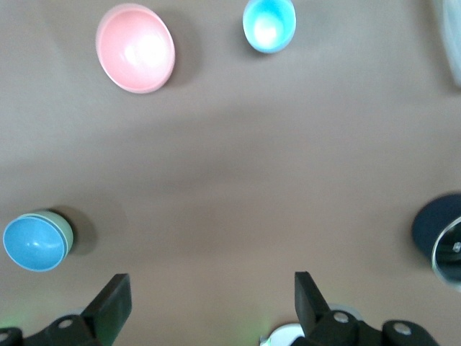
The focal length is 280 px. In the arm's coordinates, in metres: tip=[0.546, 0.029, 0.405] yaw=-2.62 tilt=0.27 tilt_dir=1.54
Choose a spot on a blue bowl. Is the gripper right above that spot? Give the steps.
Blue bowl: at (269, 19)
Spot straight below the gripper: (254, 134)
Offset right in the picture ≈ 0.023 m
Offset up in the picture ≈ 0.199 m
Picture right, in the arm's axes = (cos(yaw), sin(yaw)) = (cos(-2.62), sin(-2.62)) = (-0.867, -0.498)
Picture up, in the arm's axes = (-sin(yaw), cos(yaw)) = (0.498, -0.867)
Move = offset right * picture right + offset up * picture up = 0.023 * (-0.867, -0.498) + 0.199 * (0.498, -0.867) = (0.079, -0.184) m
New position = tip + move = (0.546, 0.029) + (0.079, -0.184) = (0.625, -0.155) m
Length of the move = sqrt(0.079^2 + (-0.184)^2) = 0.200 m
Lined up (within 0.02 m)? 0.200 >= 0.02, so no
